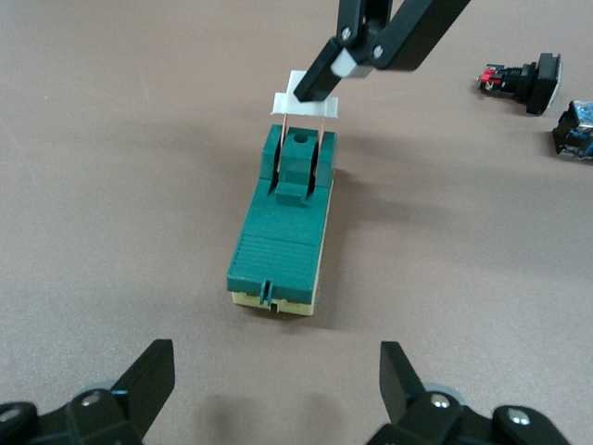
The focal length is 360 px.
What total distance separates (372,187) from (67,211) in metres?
0.20

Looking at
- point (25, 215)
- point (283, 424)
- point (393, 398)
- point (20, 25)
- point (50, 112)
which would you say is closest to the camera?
point (393, 398)

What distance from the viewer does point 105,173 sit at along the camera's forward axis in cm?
25.2

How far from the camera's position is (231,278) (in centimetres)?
17.2

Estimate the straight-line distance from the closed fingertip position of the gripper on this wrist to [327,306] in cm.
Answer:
4.4

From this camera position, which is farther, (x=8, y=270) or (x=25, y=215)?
(x=25, y=215)

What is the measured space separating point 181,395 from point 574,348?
0.20 m

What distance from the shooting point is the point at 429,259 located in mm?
217

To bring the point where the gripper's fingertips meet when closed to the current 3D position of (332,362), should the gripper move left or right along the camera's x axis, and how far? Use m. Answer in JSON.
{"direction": "right", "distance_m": 0.026}

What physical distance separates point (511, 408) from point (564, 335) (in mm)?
123

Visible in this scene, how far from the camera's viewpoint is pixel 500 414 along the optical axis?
97mm

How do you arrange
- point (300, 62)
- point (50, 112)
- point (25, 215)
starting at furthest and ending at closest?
point (300, 62)
point (50, 112)
point (25, 215)

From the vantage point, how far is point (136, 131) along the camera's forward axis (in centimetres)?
28.2

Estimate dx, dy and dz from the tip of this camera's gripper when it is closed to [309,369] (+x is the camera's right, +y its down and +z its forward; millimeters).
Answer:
(15, 7, 9)

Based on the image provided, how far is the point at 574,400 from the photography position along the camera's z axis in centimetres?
17.0

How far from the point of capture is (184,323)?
0.19 m

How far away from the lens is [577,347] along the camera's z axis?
18.6 centimetres

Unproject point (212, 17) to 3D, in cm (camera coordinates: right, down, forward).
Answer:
(-10.1, -24.5, 41.6)

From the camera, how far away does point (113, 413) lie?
101 mm

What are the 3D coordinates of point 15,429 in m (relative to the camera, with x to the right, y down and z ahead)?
(-0.075, 0.053, 0.094)

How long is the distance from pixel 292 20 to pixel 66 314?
38.6cm

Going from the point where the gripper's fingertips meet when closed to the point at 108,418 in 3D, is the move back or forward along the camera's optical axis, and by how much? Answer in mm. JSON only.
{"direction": "back", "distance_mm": 66}

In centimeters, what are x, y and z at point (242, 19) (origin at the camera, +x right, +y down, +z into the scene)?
(-6.7, -24.1, 41.6)

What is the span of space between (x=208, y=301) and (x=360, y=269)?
0.289 feet

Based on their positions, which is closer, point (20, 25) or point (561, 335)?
point (561, 335)

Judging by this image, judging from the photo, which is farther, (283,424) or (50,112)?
(50,112)

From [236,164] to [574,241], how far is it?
0.763ft
